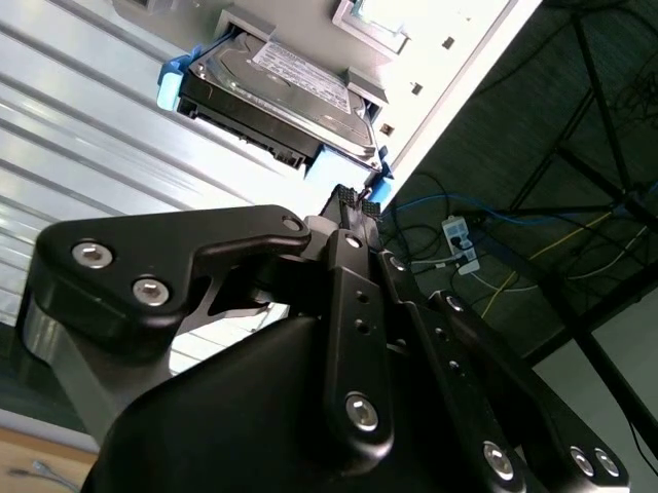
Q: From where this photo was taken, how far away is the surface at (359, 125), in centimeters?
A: 22.4 centimeters, roughly.
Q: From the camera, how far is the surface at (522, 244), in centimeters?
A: Roughly 136.6 centimeters.
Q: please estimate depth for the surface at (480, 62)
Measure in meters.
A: Roughly 0.313 meters.
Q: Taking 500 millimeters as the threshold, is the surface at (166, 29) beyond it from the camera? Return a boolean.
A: false
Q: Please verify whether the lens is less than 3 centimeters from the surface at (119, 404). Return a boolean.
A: false
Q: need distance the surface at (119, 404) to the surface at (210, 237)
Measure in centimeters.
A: About 3.9 centimeters apart.
